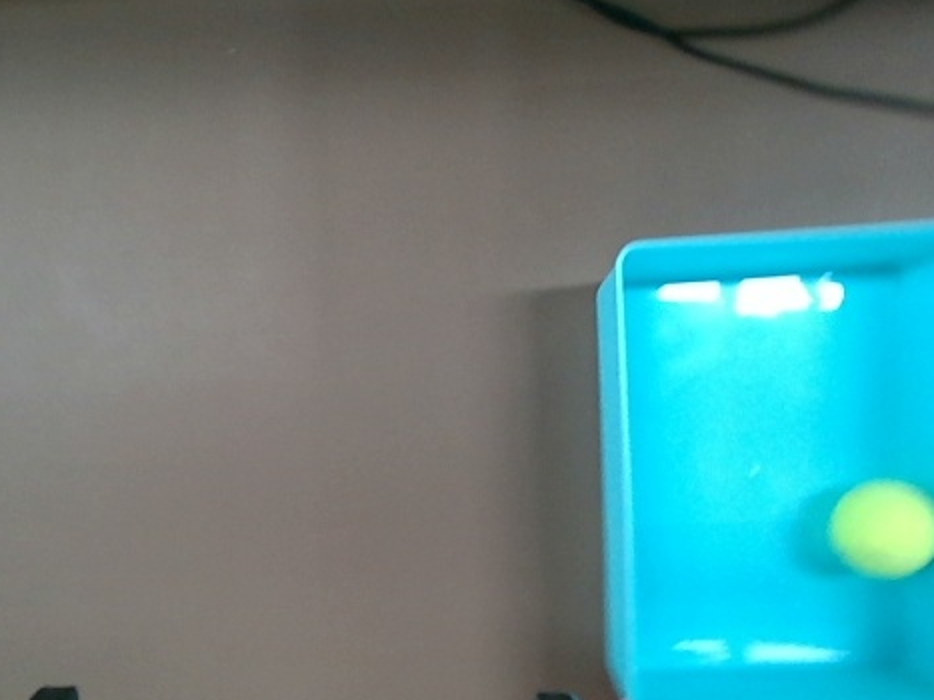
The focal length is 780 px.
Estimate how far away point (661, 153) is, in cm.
56.4
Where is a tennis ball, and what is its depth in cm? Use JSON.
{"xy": [887, 531], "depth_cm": 52.0}
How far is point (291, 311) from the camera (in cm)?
59.1
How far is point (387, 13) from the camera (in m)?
0.575
